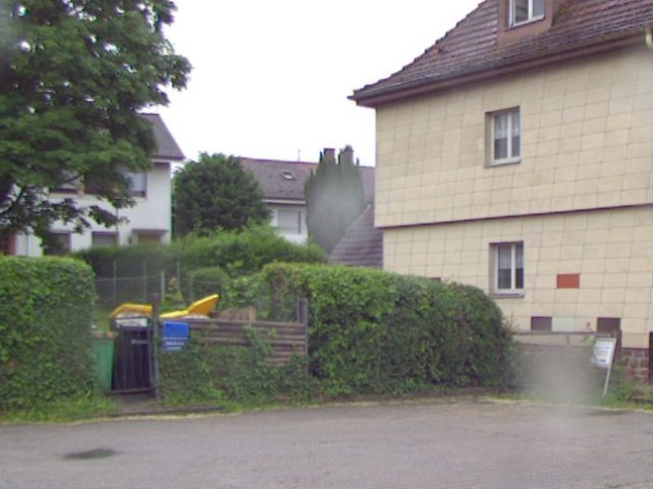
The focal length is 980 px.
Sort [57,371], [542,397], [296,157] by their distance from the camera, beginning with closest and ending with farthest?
[57,371]
[542,397]
[296,157]

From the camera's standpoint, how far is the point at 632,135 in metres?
17.6

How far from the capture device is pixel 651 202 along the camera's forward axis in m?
17.4

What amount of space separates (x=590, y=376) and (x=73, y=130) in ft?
66.0

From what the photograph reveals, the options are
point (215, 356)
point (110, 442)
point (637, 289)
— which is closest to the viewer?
point (110, 442)

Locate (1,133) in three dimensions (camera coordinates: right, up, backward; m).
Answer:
(-8.42, 2.75, -27.20)

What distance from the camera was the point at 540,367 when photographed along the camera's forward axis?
17.5 m

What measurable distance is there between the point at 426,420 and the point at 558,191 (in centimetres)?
765

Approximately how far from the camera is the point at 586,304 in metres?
18.4

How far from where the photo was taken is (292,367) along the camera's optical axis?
49.9 feet

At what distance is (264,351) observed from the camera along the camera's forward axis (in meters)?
14.8

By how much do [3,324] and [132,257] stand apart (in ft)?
65.3

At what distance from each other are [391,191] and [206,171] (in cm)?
3214

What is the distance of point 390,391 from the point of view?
16241mm

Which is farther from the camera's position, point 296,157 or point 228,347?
point 296,157

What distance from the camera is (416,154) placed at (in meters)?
22.3

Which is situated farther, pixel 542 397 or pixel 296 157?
pixel 296 157

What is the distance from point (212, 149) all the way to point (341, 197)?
1727cm

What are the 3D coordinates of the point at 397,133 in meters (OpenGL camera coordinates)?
(1.69, 2.44, -22.85)

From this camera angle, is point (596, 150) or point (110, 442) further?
point (596, 150)

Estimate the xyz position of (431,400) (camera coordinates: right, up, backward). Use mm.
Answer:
(1761, -2488, -16079)

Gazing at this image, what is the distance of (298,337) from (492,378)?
4347 mm

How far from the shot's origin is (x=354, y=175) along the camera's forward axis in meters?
38.0
